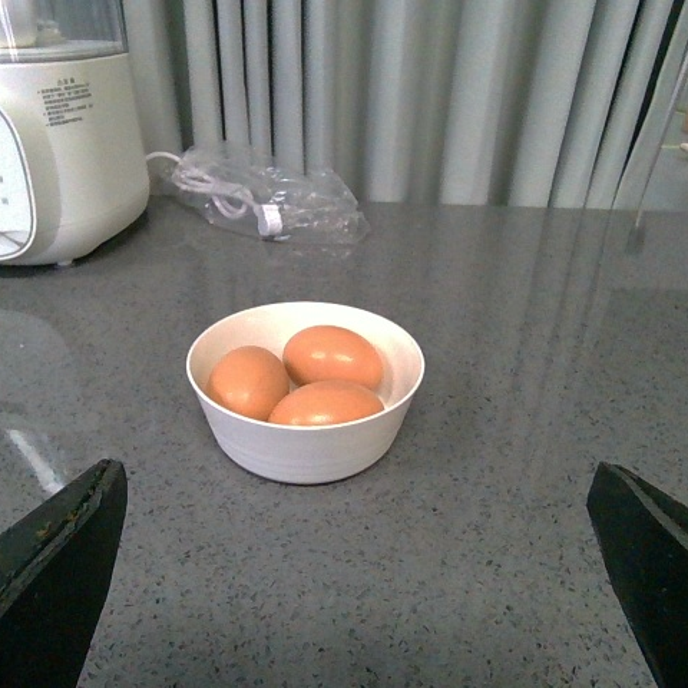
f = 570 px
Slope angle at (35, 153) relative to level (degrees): 88
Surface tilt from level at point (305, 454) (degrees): 75
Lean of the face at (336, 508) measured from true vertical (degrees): 90
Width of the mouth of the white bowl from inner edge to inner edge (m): 0.110
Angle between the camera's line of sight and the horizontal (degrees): 30
